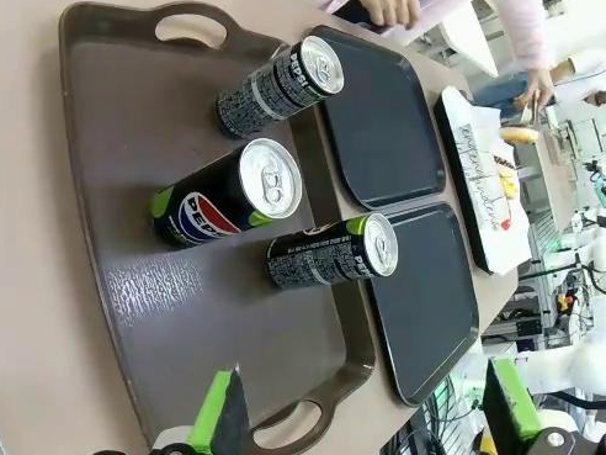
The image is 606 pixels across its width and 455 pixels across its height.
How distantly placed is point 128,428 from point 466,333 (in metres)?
0.620

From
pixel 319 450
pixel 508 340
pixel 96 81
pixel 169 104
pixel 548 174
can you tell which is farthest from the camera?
pixel 508 340

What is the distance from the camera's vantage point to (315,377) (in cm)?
43.6

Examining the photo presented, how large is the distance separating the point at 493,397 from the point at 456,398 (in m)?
1.001

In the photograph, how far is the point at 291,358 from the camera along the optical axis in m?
0.418

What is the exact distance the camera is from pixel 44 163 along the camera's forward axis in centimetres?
27.8

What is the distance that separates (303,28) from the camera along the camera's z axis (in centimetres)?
55.3

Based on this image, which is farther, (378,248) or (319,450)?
(319,450)

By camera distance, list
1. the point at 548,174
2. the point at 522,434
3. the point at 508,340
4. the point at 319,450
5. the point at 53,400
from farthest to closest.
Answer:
the point at 508,340 → the point at 548,174 → the point at 319,450 → the point at 53,400 → the point at 522,434

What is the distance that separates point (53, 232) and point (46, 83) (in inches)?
4.43

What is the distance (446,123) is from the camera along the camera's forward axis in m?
0.834

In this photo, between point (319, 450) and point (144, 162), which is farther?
point (319, 450)

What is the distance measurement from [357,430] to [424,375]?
0.586 ft

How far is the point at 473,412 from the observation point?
1037mm

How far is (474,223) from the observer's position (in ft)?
2.725

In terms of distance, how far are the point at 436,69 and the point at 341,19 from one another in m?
0.372

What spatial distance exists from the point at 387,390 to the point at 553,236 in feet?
8.045

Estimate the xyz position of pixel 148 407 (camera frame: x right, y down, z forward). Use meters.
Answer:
(-0.116, 0.132, 0.300)

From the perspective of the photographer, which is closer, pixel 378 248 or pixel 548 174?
pixel 378 248

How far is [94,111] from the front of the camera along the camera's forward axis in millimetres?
314

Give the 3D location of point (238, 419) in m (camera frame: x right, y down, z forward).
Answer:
(-0.019, 0.056, 0.121)

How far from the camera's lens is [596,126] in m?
3.155

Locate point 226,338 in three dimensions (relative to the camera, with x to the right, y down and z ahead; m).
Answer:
(-0.066, 0.093, 0.367)
